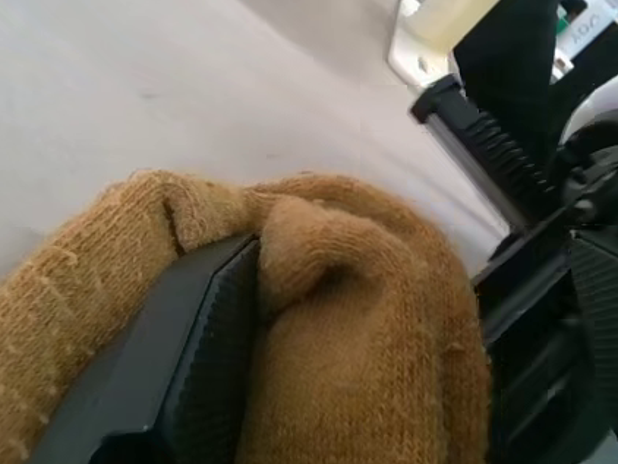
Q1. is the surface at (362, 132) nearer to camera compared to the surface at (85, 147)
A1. No

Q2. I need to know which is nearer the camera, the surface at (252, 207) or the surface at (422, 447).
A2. The closer one is the surface at (422, 447).

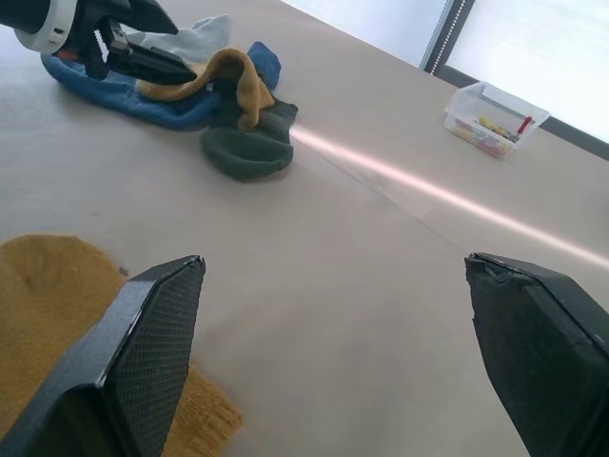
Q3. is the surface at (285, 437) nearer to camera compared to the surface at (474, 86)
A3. Yes

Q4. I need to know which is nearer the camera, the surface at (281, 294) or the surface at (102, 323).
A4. The closer one is the surface at (102, 323).

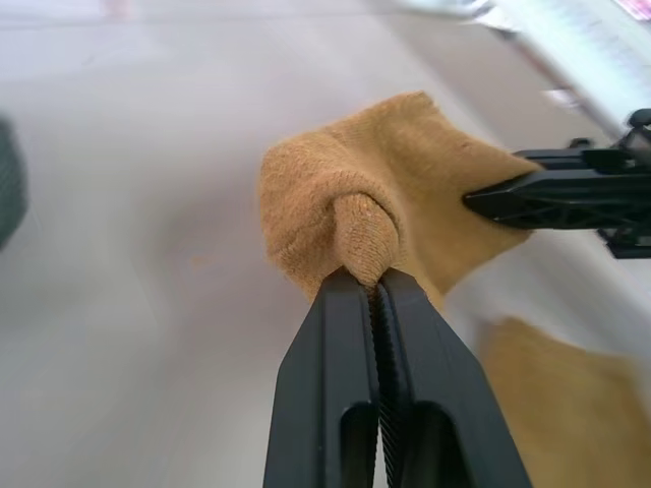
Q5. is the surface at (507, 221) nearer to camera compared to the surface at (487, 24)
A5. Yes

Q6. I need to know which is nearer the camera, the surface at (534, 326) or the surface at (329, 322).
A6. The closer one is the surface at (329, 322).

